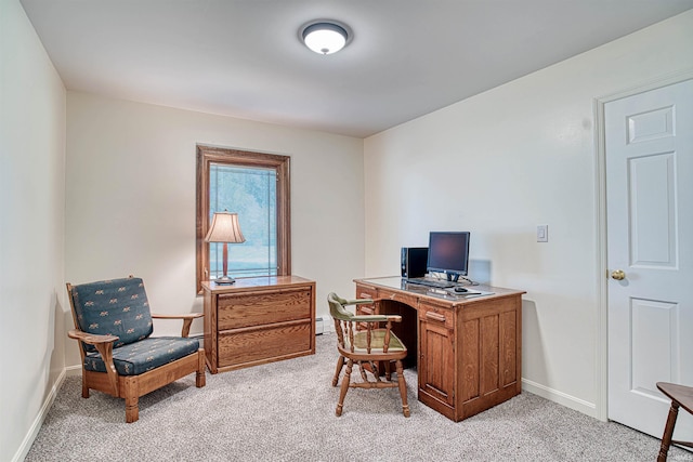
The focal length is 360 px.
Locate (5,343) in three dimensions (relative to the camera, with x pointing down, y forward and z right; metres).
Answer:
(0.54, 1.74, -1.64)

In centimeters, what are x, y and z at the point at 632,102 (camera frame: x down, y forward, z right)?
(-79, 221, 176)

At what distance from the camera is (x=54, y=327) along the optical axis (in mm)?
2740

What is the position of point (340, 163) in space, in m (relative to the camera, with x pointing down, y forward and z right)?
(-0.84, 4.51, -0.07)

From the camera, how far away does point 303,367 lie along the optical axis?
3.21 m

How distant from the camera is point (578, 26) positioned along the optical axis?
2105 mm

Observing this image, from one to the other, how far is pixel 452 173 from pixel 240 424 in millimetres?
2667

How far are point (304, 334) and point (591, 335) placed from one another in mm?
2342

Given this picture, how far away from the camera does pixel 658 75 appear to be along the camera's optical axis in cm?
209

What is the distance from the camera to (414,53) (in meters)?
2.43

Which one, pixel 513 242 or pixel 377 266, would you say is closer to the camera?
pixel 513 242

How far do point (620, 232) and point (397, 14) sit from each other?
74.6 inches

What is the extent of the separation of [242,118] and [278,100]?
2.42 feet

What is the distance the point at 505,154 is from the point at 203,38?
2.35 meters

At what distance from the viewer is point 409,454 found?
6.40 ft

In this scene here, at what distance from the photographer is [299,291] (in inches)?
138

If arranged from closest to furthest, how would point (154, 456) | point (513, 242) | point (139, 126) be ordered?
point (154, 456) → point (513, 242) → point (139, 126)

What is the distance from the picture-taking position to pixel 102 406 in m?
2.48

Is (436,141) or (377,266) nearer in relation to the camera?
(436,141)

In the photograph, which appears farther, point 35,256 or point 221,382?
point 221,382

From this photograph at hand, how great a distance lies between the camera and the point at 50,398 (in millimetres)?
2492

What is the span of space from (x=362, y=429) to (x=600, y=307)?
5.61 ft

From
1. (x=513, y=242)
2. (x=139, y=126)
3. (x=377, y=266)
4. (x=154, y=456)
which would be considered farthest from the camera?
(x=377, y=266)
